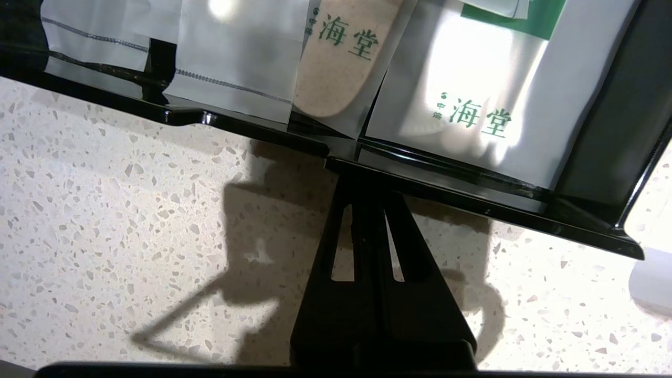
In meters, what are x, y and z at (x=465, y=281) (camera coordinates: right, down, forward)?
(0.056, 0.038, 0.146)

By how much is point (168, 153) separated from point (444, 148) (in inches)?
4.48

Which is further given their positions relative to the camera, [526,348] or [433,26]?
[526,348]

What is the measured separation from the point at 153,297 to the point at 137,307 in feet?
0.03

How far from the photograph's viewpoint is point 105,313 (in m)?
0.17

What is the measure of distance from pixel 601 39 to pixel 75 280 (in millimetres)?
242

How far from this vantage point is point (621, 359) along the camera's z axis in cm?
14.8

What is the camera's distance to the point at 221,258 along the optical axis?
0.505 ft

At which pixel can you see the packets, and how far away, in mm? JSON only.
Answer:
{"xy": [472, 111], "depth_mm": 126}

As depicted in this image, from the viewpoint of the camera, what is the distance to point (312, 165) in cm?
14.0

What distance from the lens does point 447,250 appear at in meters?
0.14

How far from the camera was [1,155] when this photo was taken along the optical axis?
0.15 metres

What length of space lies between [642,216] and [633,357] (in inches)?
2.55

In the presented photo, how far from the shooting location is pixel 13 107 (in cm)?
14.7

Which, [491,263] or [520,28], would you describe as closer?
[520,28]

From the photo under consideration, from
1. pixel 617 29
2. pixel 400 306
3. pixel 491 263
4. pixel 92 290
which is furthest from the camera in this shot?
pixel 92 290

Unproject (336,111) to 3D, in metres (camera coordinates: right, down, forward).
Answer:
(0.000, -0.030, 0.126)

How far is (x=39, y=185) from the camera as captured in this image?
0.15 meters
